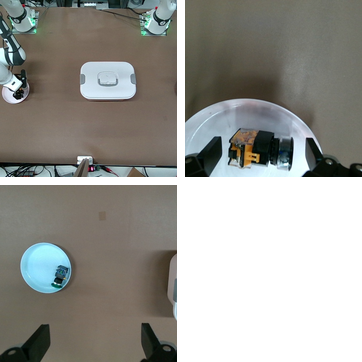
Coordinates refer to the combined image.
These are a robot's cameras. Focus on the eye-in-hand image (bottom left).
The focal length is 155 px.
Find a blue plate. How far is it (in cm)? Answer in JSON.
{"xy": [37, 270], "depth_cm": 58.0}
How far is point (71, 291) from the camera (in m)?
0.593
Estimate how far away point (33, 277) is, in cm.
58.5
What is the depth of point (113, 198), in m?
0.526
